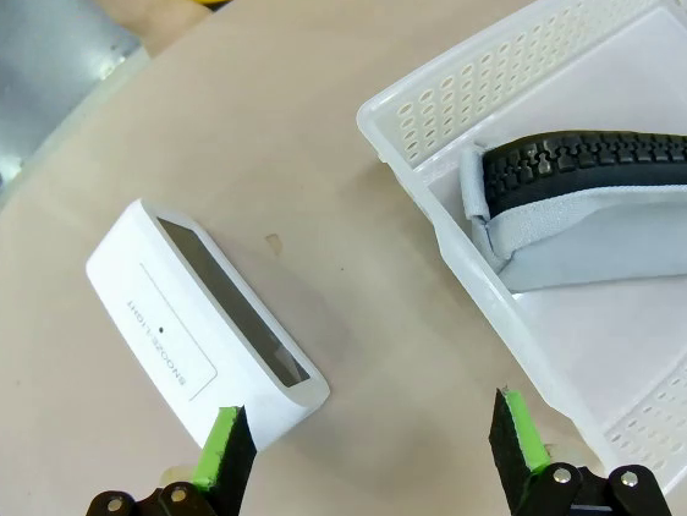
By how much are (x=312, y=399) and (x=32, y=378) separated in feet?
0.804

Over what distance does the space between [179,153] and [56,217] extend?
4.69 inches

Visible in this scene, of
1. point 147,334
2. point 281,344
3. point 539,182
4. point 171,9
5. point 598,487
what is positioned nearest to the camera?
point 598,487

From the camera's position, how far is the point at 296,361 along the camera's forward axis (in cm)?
22.7

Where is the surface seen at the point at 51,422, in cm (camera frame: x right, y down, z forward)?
(-22.2, 12.3, 27.0)

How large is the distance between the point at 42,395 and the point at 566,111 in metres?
0.420

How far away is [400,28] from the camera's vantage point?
0.274 metres

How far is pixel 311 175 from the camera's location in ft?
0.871

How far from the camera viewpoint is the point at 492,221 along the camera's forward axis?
0.185m

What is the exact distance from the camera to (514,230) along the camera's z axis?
0.581 feet

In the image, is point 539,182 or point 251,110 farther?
point 251,110

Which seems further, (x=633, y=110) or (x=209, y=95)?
(x=209, y=95)

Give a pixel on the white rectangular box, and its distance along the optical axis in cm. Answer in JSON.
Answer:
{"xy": [201, 342], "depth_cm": 18.3}

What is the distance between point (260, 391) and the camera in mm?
177

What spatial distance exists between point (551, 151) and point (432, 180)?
3.78 inches

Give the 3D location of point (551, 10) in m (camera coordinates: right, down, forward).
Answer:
(0.106, -0.127, 0.184)

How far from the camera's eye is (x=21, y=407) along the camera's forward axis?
277 millimetres

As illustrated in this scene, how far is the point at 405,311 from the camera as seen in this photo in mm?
242
